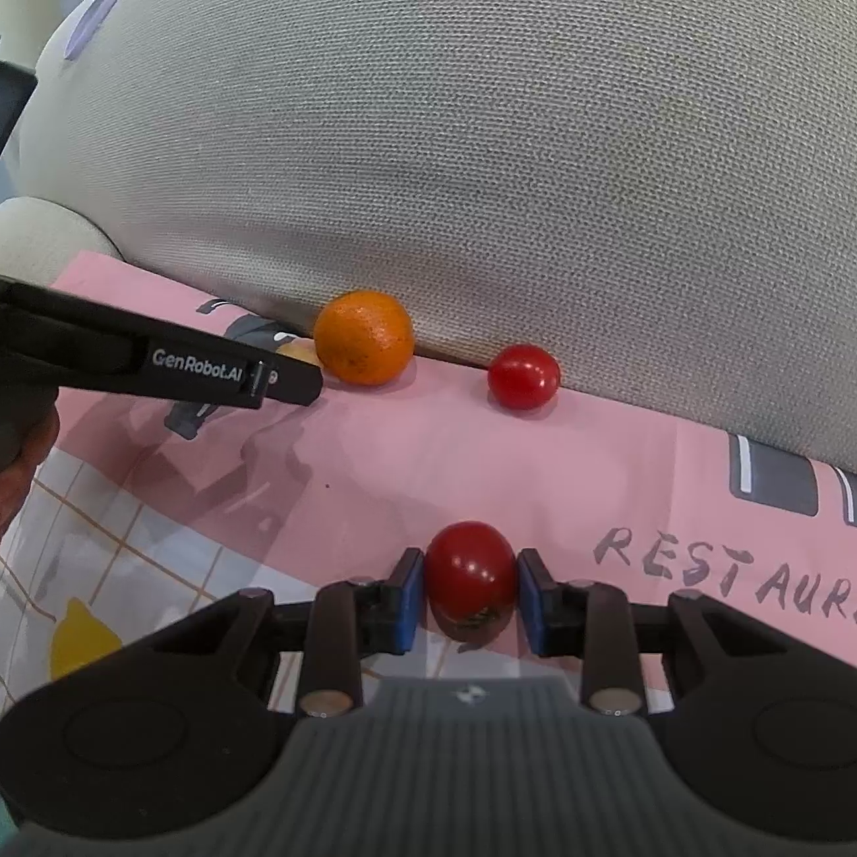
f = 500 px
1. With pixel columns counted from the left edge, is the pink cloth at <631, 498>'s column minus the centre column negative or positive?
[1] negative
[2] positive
2
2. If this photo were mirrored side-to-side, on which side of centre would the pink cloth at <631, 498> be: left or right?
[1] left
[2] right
1
